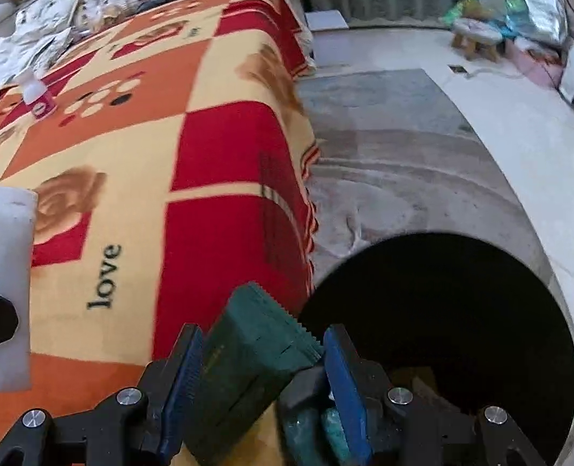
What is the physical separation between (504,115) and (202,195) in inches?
49.96

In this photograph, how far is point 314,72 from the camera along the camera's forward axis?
4.340ft

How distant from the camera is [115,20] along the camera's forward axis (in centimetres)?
114.8

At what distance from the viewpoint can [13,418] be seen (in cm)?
15.4

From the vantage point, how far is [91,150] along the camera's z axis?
332 millimetres

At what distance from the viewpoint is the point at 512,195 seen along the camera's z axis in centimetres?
79.9

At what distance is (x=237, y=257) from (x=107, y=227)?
12.4 centimetres

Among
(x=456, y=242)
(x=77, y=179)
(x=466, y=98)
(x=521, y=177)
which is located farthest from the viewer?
(x=466, y=98)

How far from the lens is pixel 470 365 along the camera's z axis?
0.25 m

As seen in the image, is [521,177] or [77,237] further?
[521,177]

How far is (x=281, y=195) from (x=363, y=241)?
54.6cm

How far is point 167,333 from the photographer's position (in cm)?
18.6

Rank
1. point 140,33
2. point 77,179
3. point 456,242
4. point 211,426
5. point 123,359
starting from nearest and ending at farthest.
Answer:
point 211,426 → point 123,359 → point 456,242 → point 77,179 → point 140,33

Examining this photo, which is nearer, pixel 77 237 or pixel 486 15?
pixel 77 237

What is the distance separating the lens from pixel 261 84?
362mm

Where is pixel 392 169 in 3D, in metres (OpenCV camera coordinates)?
(0.303, -0.183, 0.909)

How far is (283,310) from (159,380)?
0.07 meters

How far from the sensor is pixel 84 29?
125.4 centimetres

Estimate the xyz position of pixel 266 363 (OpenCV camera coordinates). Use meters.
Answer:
(-0.007, 0.049, 0.118)

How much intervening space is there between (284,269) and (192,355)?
13.7 centimetres

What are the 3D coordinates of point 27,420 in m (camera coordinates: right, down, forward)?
(-0.064, 0.047, 0.054)

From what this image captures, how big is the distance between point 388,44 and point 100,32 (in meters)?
1.33
